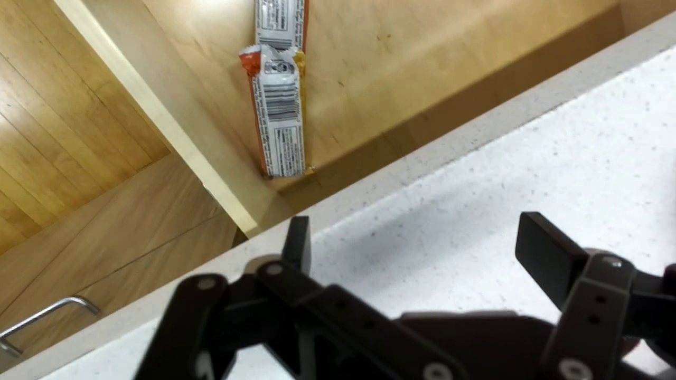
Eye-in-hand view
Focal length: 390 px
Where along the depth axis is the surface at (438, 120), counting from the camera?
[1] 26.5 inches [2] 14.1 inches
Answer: 2
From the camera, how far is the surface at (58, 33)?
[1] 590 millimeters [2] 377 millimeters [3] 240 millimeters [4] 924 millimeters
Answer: 4
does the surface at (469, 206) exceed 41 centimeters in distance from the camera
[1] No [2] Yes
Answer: 1
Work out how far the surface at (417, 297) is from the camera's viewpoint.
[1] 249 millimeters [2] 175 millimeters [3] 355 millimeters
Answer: 1
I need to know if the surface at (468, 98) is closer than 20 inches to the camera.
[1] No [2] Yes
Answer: 2
